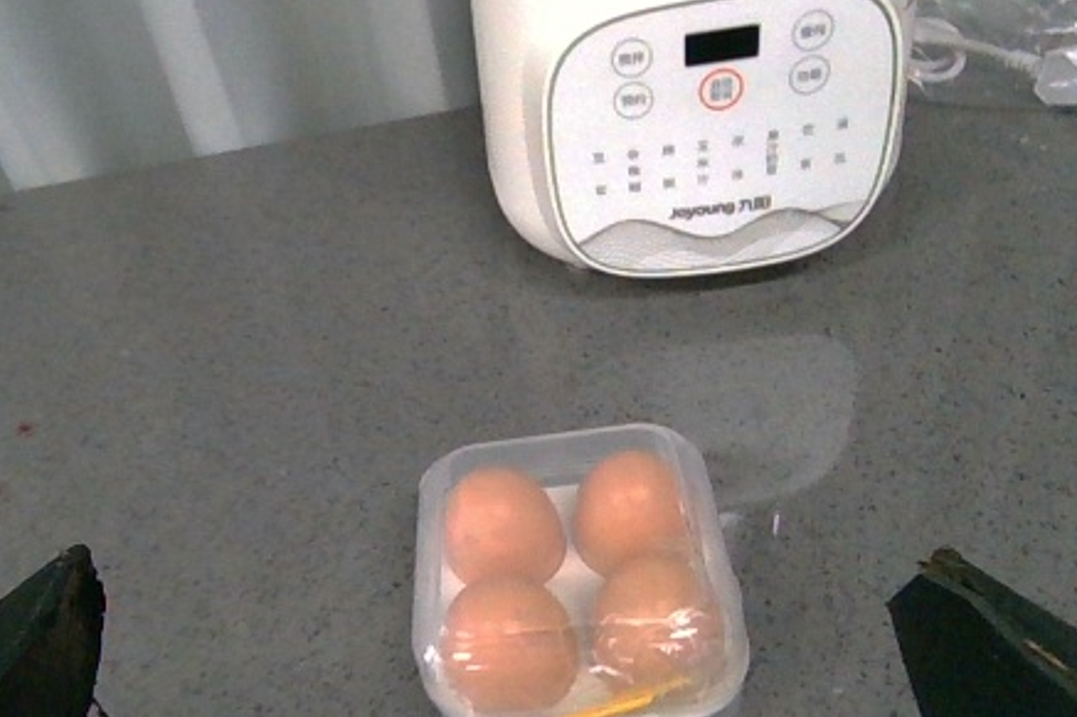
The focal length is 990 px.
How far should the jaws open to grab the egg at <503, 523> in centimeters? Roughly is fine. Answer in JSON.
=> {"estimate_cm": 4}
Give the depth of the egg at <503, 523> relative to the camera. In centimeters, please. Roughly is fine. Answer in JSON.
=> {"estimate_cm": 32}
